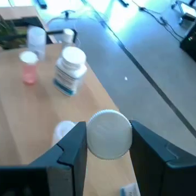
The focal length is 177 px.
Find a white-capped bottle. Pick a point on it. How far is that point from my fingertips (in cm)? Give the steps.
Where the fingertips would meet: pixel (109, 128), depth ≈ 10.9 cm
White-capped bottle: pixel (110, 134), depth ≈ 9.7 cm
Forward = object depth - fingertip depth = 9.7 - 10.9 = -1.2 cm
Right of the fingertips ≈ 0.0 cm
Down from the fingertips ≈ 0.1 cm
Distance = √(forward² + right² + down²) = √((-1.2)² + 0.0² + 0.1²) = 1.2 cm
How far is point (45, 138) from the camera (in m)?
0.282
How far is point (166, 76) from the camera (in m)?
2.064
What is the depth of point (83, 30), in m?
2.148
